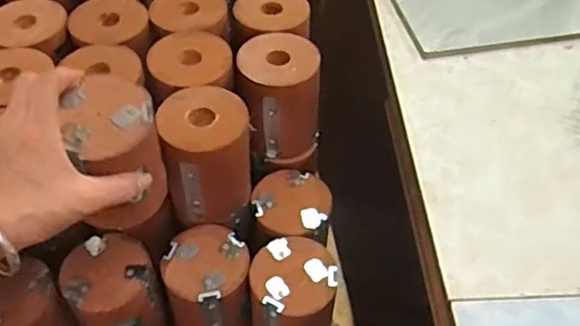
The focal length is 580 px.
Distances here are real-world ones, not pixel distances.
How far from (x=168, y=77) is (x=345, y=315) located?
1.193 feet

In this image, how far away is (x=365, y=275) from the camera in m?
1.118

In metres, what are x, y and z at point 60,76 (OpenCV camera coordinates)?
(-0.162, -0.061, 0.412)

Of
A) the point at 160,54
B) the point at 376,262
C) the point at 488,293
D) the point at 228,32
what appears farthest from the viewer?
the point at 376,262

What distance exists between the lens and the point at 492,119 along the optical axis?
1.864 feet

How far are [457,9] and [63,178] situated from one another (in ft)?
1.573

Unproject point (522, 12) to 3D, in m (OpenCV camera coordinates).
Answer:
(0.266, -0.173, 0.667)

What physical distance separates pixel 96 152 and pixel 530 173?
369mm

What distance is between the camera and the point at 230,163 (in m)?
0.533

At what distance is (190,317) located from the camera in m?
0.640

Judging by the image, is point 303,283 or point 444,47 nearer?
point 303,283

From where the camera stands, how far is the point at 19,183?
0.365m

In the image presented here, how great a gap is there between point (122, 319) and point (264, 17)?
0.332 m

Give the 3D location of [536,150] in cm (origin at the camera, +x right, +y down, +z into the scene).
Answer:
(22.9, -1.2, 54.2)

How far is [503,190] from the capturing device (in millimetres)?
509

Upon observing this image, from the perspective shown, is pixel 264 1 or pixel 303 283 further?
pixel 264 1

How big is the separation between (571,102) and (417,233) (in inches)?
8.60

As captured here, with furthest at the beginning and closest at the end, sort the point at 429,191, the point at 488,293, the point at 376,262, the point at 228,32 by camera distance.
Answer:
the point at 376,262 → the point at 228,32 → the point at 429,191 → the point at 488,293

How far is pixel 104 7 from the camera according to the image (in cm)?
60.8

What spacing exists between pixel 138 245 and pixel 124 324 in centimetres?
7.1

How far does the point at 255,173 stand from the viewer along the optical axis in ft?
1.999

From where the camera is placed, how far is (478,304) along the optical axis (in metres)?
0.438

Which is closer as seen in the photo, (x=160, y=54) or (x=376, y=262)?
(x=160, y=54)
